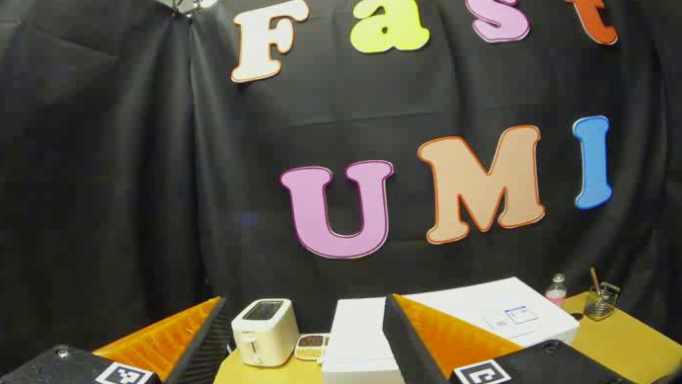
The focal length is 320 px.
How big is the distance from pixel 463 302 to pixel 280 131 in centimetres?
67.8

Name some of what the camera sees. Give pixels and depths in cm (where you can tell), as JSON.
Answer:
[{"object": "small white toaster", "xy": [265, 332], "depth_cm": 67.9}, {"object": "small bottle", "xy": [557, 288]}, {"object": "white microwave oven", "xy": [364, 378], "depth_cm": 37.6}]

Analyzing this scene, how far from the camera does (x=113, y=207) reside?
593mm

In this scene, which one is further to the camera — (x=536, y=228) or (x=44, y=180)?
(x=536, y=228)

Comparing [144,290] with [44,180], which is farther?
[144,290]

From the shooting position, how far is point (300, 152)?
851mm

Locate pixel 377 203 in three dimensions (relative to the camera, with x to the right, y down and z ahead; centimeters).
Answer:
(9.5, 3.6, 81.4)

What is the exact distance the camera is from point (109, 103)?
58.6cm

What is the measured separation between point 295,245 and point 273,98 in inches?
19.17

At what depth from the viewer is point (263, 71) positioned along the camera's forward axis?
0.87 m

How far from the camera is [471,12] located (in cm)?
74.0

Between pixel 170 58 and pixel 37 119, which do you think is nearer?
pixel 37 119

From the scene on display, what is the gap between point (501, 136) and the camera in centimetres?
73.7

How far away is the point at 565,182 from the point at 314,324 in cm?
86.2

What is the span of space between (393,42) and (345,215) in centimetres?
56.0

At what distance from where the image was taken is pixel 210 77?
2.968 ft

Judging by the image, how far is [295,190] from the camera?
86.3 centimetres

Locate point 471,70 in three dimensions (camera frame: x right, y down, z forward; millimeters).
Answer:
(364, -357, 745)
